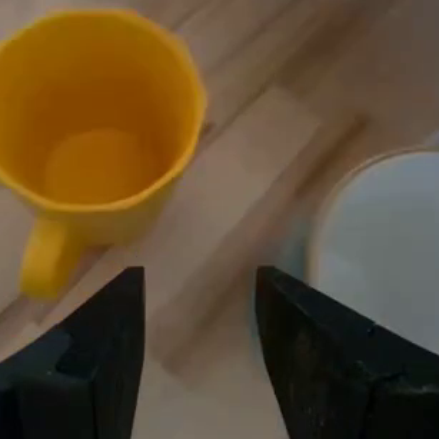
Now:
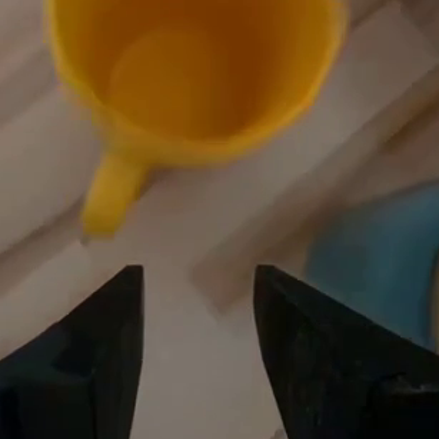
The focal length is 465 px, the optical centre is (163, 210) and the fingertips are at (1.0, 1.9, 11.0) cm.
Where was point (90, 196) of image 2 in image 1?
[24, 261]
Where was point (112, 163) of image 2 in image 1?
[41, 229]
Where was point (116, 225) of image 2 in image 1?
[57, 294]
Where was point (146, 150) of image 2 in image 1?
[70, 215]
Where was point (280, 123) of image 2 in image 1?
[177, 168]
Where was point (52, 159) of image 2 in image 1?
[1, 253]
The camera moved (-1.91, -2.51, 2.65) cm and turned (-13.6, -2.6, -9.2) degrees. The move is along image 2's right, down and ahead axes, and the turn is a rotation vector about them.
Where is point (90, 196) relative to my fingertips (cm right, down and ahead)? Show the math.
In image 1: (24, 261)
Lens distortion: small
With the camera's turn undone = (24, 261) rotated by (13.6, 2.6, 9.2) degrees = (48, 129)
Disparity in y = 129 - 196 = -67 px
Pixels from centre = 129 - 210 = -81 px
Depth = (focal length · move down - pixels from centre · move ahead) / disparity = (465 · (-2.51) - (-81) · 2.65) / (-67) = (-1167.15 - (-214.65)) / (-67) = -952.5 / (-67) = 14.2 cm
Right of the camera = (x - centre x) · depth / focal length = (90 - 163) · 14.2 / 465 = -2.2 cm
Down from the camera = (y - centre y) · depth / focal length = (196 - 210) · 14.2 / 465 = -0.4 cm
From the fingertips = (right, down, depth) - fingertips = (-2.2, -0.4, 14.2) - (1.0, 1.9, 11.0) = (-3.2, -2.3, 3.2) cm
Between the fingers? no
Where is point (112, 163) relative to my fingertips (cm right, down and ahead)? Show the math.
In image 1: (41, 229)
Lens distortion: small
With the camera's turn undone = (41, 229) rotated by (13.6, 2.6, 9.2) degrees = (68, 100)
Disparity in y = 100 - 163 = -63 px
Pixels from centre = 100 - 210 = -110 px
Depth = (focal length · move down - pixels from centre · move ahead) / disparity = (465 · (-2.51) - (-110) · 2.65) / (-63) = (-1167.15 - (-291.5)) / (-63) = -875.65 / (-63) = 13.9 cm
Right of the camera = (x - centre x) · depth / focal length = (112 - 163) · 13.9 / 465 = -1.5 cm
Down from the camera = (y - centre y) · depth / focal length = (163 - 210) · 13.9 / 465 = -1.4 cm
From the fingertips = (right, down, depth) - fingertips = (-1.5, -1.4, 13.9) - (1.0, 1.9, 11.0) = (-2.5, -3.3, 2.9) cm
Between the fingers? no
